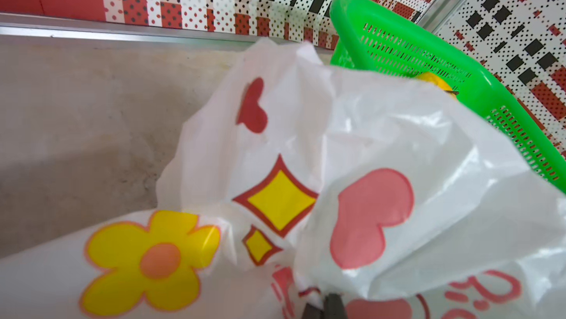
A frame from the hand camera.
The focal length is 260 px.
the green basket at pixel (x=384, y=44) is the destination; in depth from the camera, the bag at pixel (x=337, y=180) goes farther
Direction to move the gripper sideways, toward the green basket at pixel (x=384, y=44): right.
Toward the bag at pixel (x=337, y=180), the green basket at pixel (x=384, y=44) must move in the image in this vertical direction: down.
